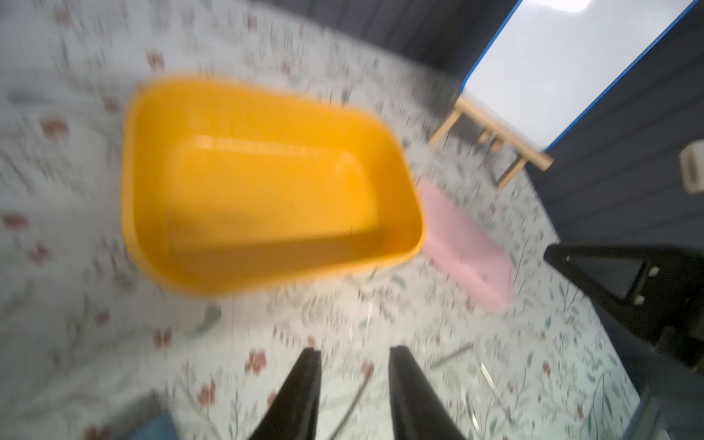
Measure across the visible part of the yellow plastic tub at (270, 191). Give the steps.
Actual span ≈ 24.3 cm
Edge pixels: (122, 198), (401, 151)
Apparent span = sqrt((401 - 122)^2 + (198 - 151)^2) = 283 px
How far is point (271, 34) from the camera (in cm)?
34.8
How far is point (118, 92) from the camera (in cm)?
22.4
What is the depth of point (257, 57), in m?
0.32
